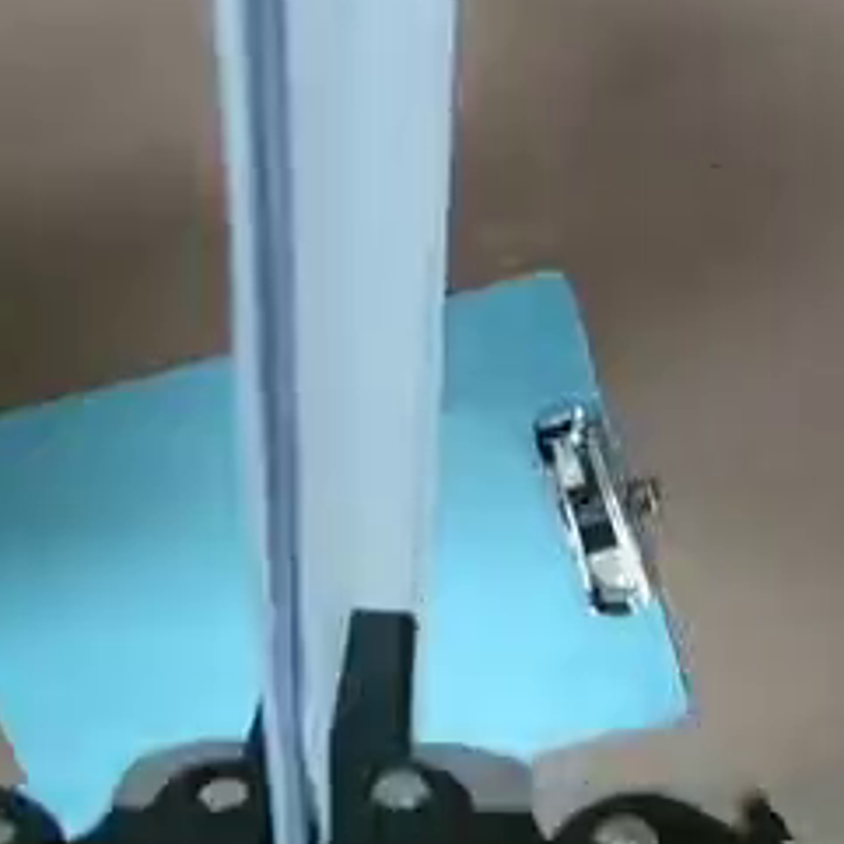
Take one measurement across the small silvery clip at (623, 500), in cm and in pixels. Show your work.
True size ≈ 4.2 cm
Endpoints: (565, 520), (658, 489)
Size in the image = √((658 - 565)² + (520 - 489)²) = 98 px
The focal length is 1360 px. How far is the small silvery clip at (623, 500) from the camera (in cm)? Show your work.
Depth = focal length · true size / size in the image = 1360 · 4.2 / 98 = 58.3 cm
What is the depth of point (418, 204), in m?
0.191
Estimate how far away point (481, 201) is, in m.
0.537
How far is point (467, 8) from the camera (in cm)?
51.3
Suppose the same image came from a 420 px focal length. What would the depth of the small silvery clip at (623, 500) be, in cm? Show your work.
Depth = focal length · true size / size in the image = 420 · 4.2 / 98 = 18.0 cm
